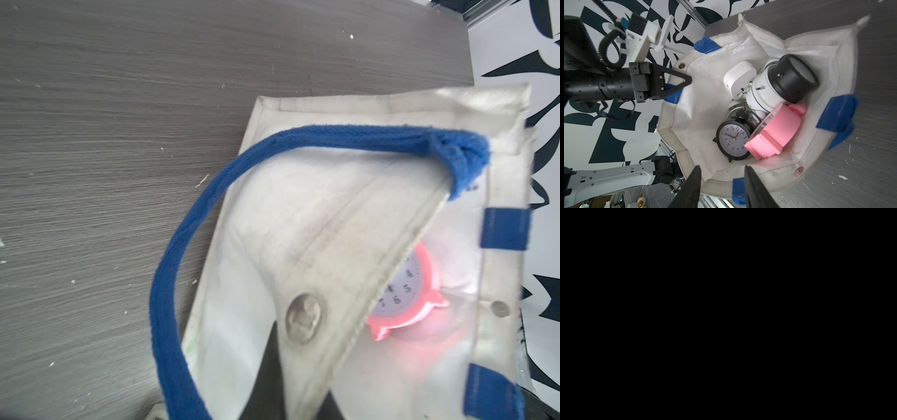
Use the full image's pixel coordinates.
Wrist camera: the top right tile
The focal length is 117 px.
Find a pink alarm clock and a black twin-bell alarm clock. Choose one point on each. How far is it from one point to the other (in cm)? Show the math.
Pink alarm clock: pixel (777, 129), depth ≈ 18.9 cm
Black twin-bell alarm clock: pixel (732, 139), depth ≈ 29.8 cm
Offset across the image ≈ 8.0 cm
Depth offset = 29.8 - 18.9 = 10.9 cm
Total distance = √(offset across the image² + depth offset²) = √(8.0² + 10.9²) = 13.5 cm
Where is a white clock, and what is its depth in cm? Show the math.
Position in the image: (738, 79)
Edge pixels: (727, 91), (753, 67)
Size in pixels = √((753 - 727)² + (91 - 67)²) = 35 px
Physical size ≈ 7.9 cm
Distance = focal length · physical size / size in pixels = 117 · 7.9 / 35 = 26.4 cm
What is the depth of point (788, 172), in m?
0.147
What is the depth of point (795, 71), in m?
0.175
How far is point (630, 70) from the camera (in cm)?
19.8
